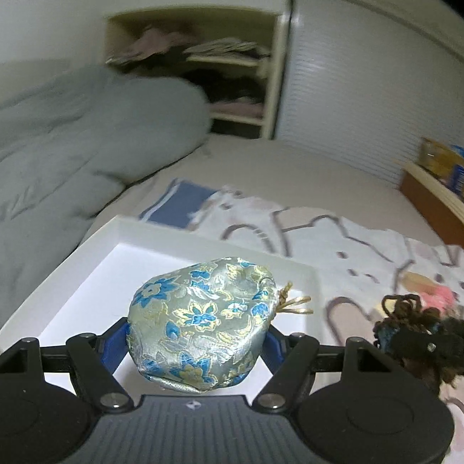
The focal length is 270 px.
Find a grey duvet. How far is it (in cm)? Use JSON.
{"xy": [10, 182], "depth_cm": 36.1}
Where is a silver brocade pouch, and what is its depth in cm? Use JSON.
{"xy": [198, 323], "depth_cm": 12.2}
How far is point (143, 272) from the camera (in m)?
0.382
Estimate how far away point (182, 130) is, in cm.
81.8
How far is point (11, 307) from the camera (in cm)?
30.0
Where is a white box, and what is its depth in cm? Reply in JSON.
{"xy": [89, 292], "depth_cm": 34.0}
